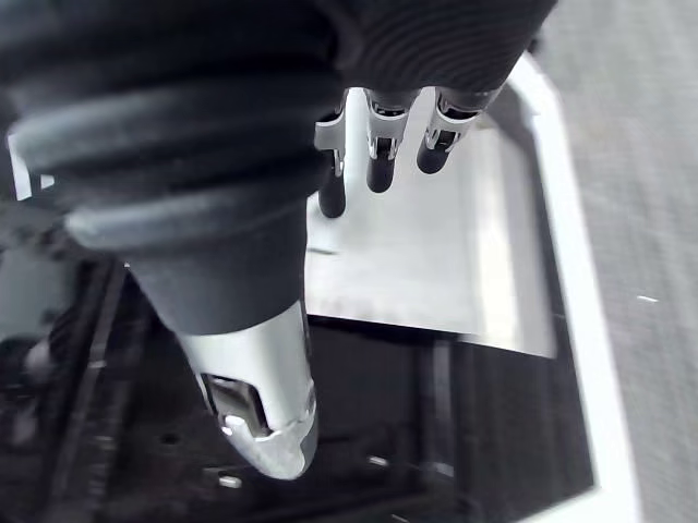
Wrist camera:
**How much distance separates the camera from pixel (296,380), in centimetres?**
7.0 centimetres.

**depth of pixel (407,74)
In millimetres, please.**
63 millimetres.

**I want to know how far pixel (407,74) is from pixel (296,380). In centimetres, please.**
6.5 centimetres.

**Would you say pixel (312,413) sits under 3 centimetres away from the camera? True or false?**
False.

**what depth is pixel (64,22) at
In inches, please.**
1.5 inches.

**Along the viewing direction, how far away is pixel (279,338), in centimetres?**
6.3 centimetres.

